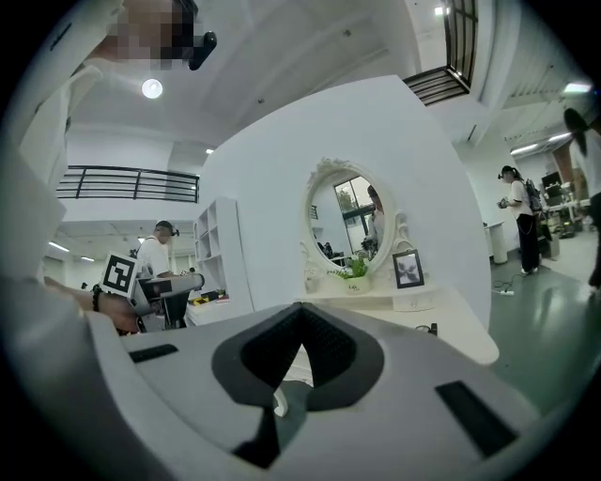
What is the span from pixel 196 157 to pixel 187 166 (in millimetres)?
556

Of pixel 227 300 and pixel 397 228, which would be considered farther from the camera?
pixel 227 300

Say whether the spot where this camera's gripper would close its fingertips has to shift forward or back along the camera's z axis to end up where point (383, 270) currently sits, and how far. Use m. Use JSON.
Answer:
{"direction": "forward", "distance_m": 0.534}

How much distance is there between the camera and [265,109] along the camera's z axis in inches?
153.96

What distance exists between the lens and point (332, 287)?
0.82 m

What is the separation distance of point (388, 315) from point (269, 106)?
6.07 metres

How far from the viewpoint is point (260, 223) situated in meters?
1.32

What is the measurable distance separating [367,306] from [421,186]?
0.64m

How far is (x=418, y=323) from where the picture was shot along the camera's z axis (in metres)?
0.37

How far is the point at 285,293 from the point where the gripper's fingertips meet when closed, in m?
1.10

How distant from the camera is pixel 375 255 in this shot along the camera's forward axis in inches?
27.62

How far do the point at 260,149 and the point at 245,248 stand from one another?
1.09 meters

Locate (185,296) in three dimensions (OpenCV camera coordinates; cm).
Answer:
(-21.5, 11.1, 20.3)

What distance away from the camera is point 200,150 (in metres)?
3.86

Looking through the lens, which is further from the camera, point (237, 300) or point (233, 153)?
point (233, 153)

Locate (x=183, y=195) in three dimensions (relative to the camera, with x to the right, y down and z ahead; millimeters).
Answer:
(-3109, -1040, 2974)

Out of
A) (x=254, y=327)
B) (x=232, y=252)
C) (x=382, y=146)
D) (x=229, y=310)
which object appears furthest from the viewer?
(x=232, y=252)

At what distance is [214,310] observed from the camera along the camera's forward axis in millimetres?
1142

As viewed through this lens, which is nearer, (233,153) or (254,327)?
(254,327)

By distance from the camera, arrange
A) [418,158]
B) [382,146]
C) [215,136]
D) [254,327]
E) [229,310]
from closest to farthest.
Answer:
[254,327]
[418,158]
[382,146]
[229,310]
[215,136]

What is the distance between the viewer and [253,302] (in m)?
1.45

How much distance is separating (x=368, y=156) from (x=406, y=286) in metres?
0.69

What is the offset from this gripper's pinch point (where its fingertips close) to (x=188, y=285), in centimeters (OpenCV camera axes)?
(-19.3, 3.3, 9.3)

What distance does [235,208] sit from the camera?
1.63 meters

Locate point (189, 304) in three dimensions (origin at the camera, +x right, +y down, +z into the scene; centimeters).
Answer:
(-129.2, 78.4, 125.9)

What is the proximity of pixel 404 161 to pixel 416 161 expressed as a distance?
0.206 ft

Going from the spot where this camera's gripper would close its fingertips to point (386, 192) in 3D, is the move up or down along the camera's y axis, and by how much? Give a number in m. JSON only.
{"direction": "up", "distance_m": 0.271}
